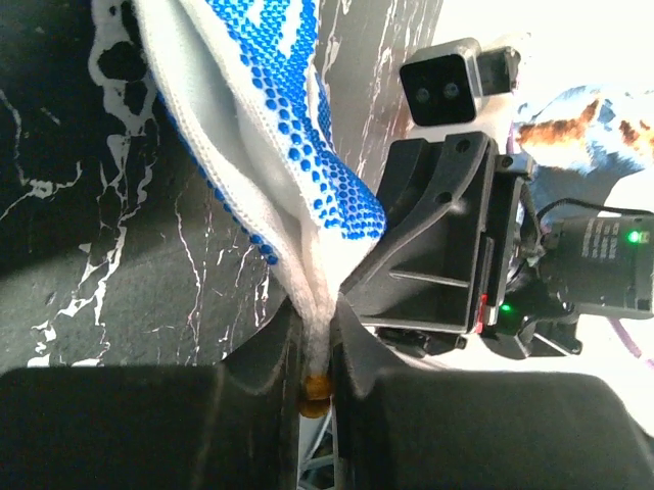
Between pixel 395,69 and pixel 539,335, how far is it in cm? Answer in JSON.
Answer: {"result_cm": 30.2}
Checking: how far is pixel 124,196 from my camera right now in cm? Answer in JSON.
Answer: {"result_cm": 13.5}
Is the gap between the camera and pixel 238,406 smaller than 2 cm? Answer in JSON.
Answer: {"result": false}
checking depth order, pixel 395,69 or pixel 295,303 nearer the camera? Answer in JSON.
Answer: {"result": "pixel 295,303"}
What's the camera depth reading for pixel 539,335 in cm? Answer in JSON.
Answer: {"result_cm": 29.9}
